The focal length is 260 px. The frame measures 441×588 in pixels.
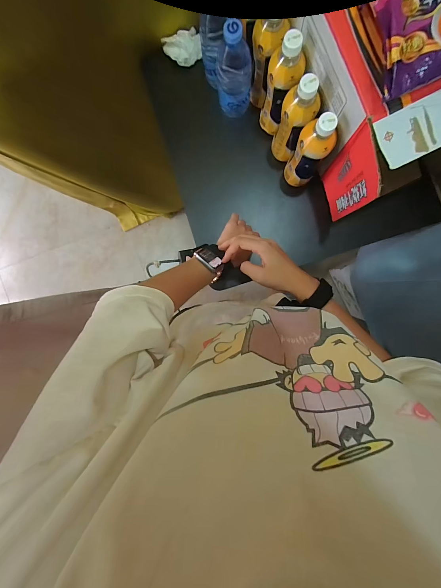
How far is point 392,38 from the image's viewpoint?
0.32m

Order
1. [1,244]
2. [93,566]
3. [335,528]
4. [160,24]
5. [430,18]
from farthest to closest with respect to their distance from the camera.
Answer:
[1,244] > [160,24] > [430,18] > [335,528] > [93,566]

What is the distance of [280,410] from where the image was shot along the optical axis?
8.49 inches

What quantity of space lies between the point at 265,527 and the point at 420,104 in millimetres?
519

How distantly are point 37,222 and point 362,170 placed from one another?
159.1 centimetres

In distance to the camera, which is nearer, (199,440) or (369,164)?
(199,440)

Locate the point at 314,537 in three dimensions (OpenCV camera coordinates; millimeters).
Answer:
(54, 139, 150)

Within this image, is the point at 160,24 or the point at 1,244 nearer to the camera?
the point at 160,24

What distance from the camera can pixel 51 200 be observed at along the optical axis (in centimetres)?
141.3

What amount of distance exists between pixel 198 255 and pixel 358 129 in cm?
31.1

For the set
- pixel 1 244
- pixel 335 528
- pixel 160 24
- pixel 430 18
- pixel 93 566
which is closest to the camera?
pixel 93 566

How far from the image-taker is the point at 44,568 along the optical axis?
139 mm

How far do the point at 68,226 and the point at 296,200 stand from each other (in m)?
1.28

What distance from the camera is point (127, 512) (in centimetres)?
15.1

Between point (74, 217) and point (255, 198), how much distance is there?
116.9 cm

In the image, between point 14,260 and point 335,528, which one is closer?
point 335,528

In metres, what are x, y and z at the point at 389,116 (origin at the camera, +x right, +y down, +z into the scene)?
(0.236, -0.248, 0.370)

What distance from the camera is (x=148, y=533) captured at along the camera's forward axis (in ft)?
0.47

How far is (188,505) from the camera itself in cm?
15.7

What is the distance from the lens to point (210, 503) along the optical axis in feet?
0.52

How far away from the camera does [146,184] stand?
1.00 meters

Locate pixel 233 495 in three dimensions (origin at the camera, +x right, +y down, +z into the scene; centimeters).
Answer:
(0.8, 12.6, 16.5)

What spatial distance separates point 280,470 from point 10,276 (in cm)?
172.6
